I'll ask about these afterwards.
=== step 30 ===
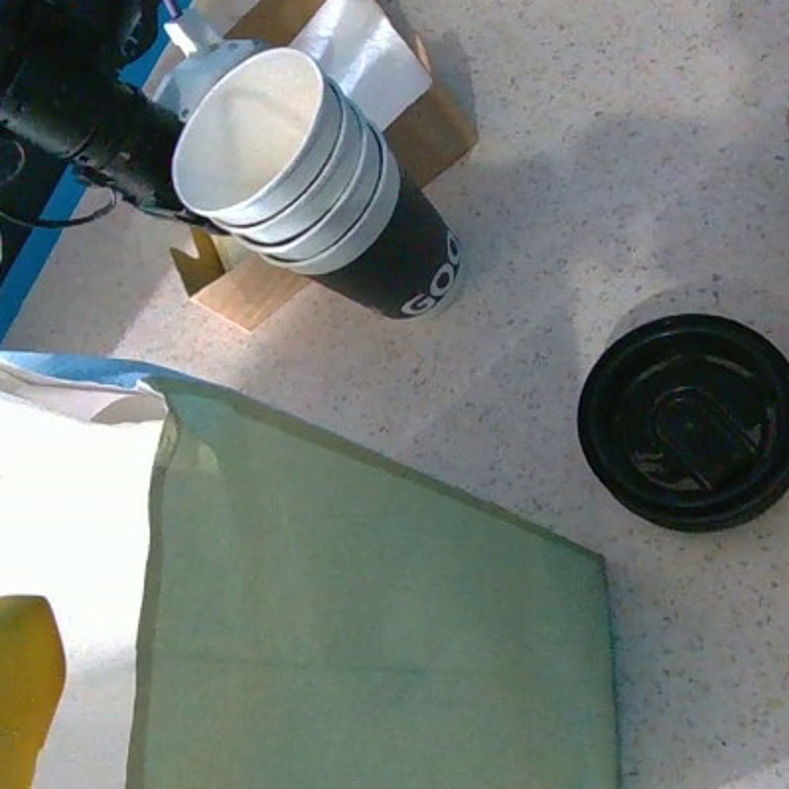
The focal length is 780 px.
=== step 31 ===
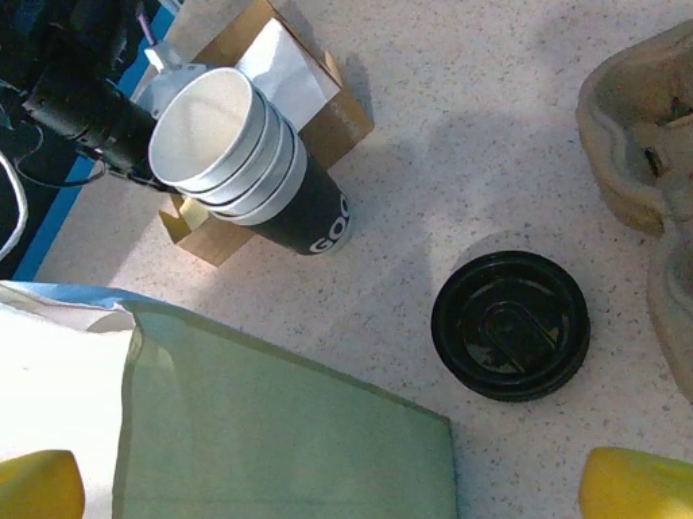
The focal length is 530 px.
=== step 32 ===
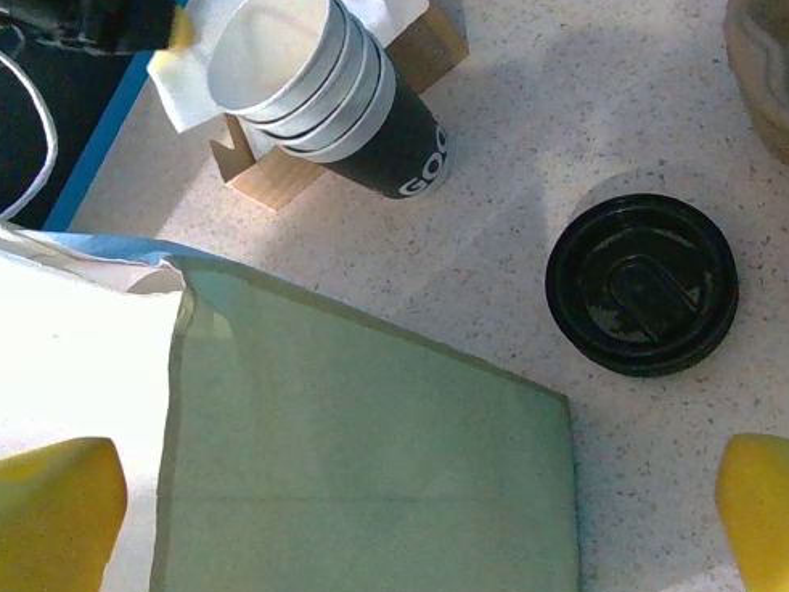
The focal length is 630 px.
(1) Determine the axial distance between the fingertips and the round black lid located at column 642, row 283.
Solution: roughly 0.211 m
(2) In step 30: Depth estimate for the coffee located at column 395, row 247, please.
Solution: roughly 0.394 m
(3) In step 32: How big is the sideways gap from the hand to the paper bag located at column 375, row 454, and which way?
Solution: left: 0.012 m
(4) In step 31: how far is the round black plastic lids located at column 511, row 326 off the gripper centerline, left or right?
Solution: right: 0.116 m
